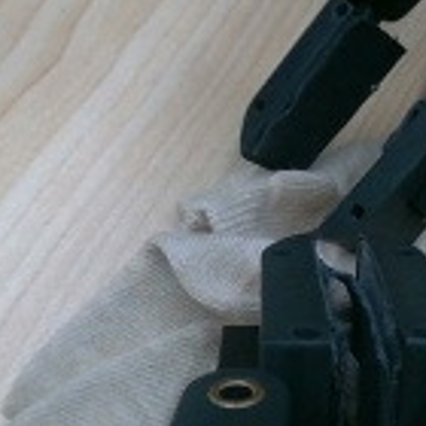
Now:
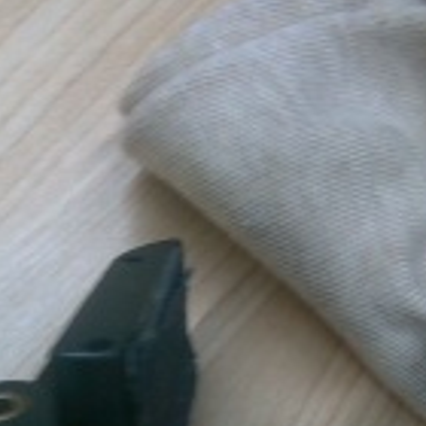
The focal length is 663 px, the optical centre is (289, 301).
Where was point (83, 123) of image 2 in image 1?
out of view
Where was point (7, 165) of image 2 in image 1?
out of view
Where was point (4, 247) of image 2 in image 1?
out of view
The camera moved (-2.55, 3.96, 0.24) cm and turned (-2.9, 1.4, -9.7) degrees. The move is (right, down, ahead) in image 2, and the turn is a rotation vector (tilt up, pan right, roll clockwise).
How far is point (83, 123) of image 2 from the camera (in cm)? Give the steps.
In image 1: out of view, so can't triangulate
Depth by eye ≈ 12.9 cm
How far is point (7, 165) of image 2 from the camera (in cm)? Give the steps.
In image 1: out of view, so can't triangulate
Depth by eye ≈ 12.1 cm
